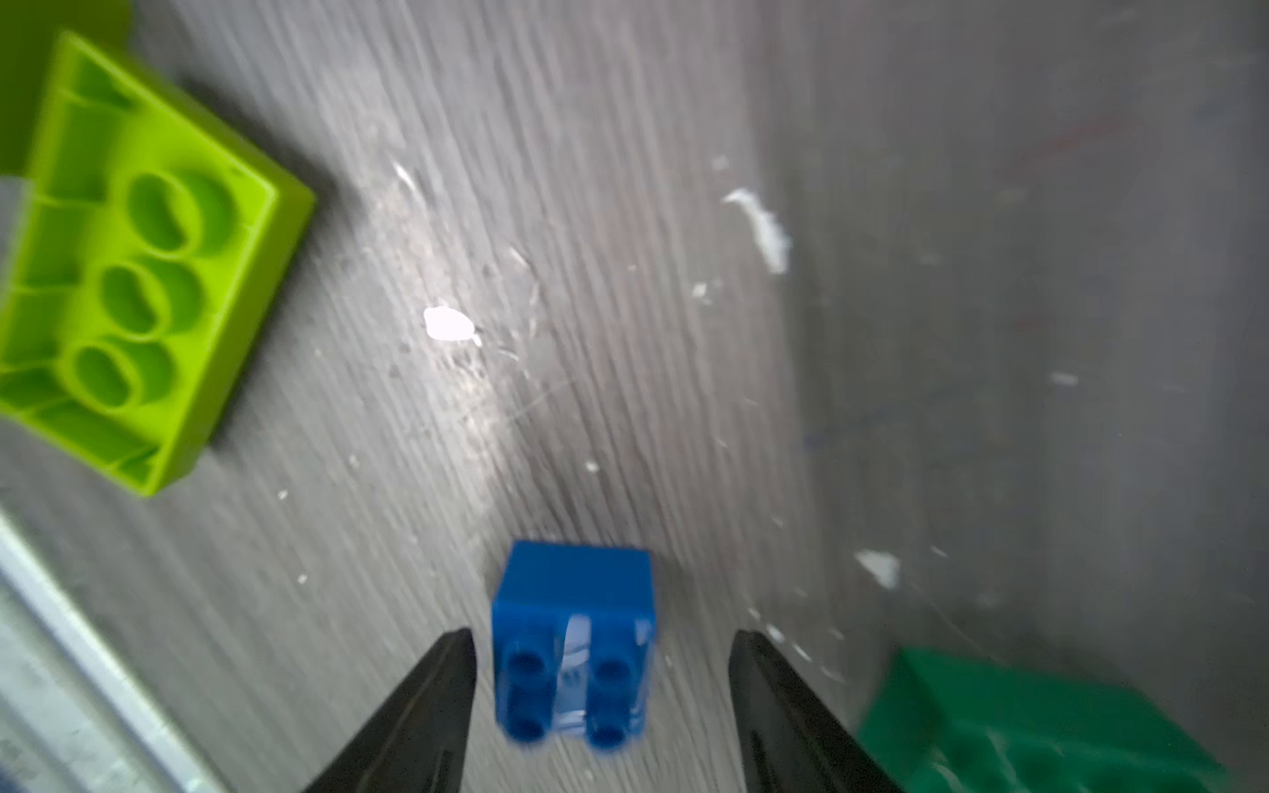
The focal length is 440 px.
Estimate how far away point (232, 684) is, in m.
0.121
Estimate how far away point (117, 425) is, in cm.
8.7
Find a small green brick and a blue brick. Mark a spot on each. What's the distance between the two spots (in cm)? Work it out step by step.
Small green brick: pixel (967, 725), depth: about 9.3 cm
Blue brick: pixel (575, 612), depth: about 8.6 cm
Difference across the image: about 8.5 cm
Depth difference = 9.3 - 8.6 = 0.7 cm
Straight-line distance = sqrt(difference across the image^2 + depth difference^2) = sqrt(8.5^2 + 0.7^2) = 8.5 cm
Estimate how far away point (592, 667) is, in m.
0.086
